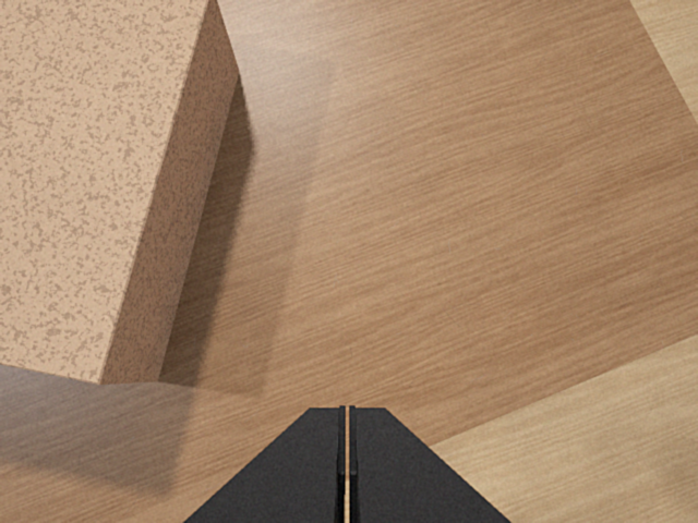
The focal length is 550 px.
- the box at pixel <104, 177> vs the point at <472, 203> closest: the box at pixel <104, 177>
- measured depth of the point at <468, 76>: 349 mm
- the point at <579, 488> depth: 301 mm
